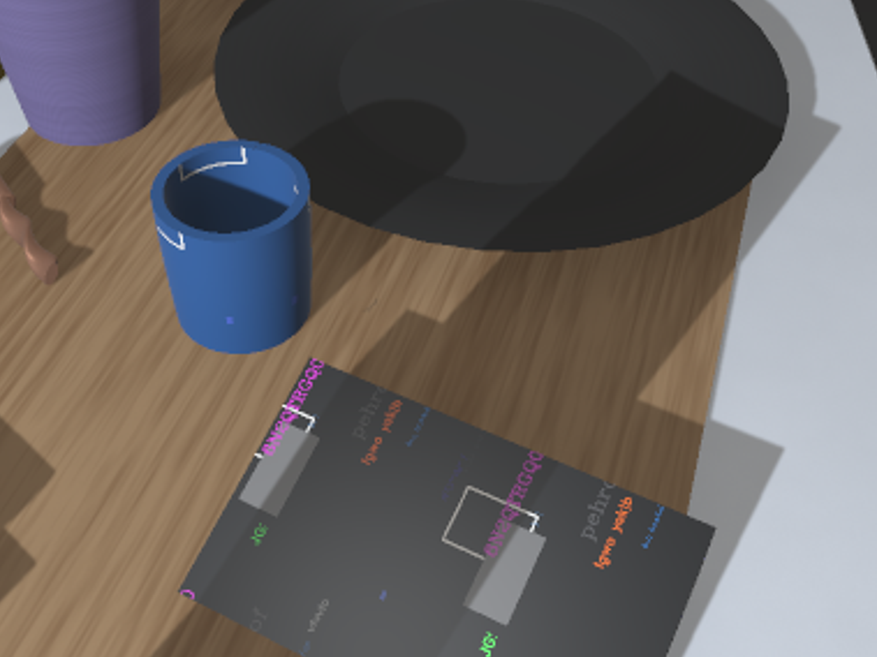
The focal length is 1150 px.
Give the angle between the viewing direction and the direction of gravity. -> 43 degrees
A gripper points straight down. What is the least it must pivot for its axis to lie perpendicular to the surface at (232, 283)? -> 89 degrees
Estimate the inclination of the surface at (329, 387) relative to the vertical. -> 70 degrees
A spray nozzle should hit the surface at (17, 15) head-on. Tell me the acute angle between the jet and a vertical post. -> 83 degrees
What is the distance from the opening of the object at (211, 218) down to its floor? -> 44mm
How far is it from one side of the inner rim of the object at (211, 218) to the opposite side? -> 38mm
